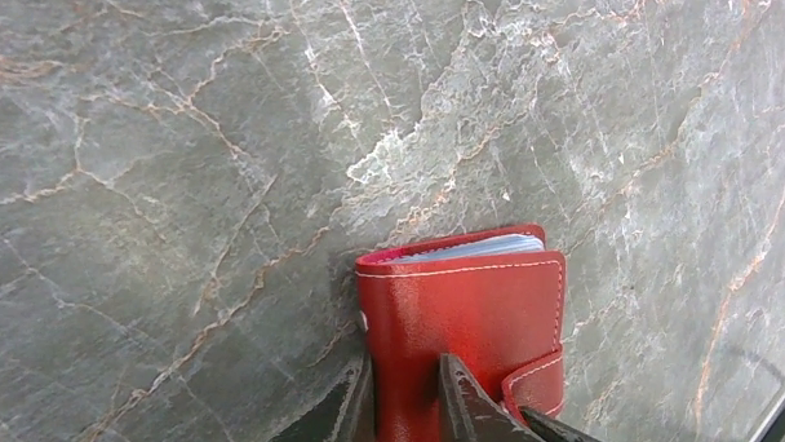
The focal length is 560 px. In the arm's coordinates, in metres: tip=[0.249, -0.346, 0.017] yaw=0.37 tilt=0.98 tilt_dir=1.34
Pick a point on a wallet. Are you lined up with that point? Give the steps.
Wallet: pixel (473, 304)
Going straight down, the gripper lands at: (404, 369)
Error right in the picture ≈ 0.019 m
Error up in the picture ≈ 0.016 m
Picture right, in the arm's axes = (cos(yaw), sin(yaw)) = (cos(0.37), sin(0.37)) = (0.932, 0.362)
Picture up, in the arm's axes = (-sin(yaw), cos(yaw)) = (-0.362, 0.932)
Move = error right × picture right + error up × picture up = 0.019 × (0.932, 0.362) + 0.016 × (-0.362, 0.932) = (0.012, 0.022) m
Goal = tip + move = (0.249, -0.346) + (0.012, 0.022) = (0.261, -0.324) m
Distance to move = √(0.012² + 0.022²) = 0.025 m
Lined up (within 0.02 m)? 0.025 ≥ 0.02, so no
